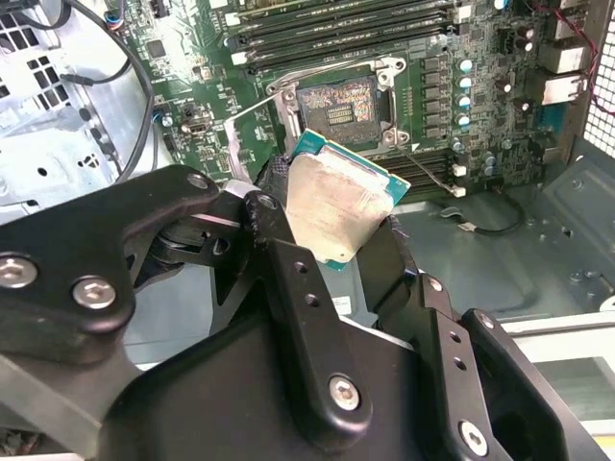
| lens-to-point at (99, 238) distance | 7.0 cm |
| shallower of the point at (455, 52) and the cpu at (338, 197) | the cpu at (338, 197) |
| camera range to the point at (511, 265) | 26.3 cm |
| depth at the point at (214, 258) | 11.1 cm |
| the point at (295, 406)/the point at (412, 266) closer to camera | the point at (295, 406) |
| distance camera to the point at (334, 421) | 5.7 cm |
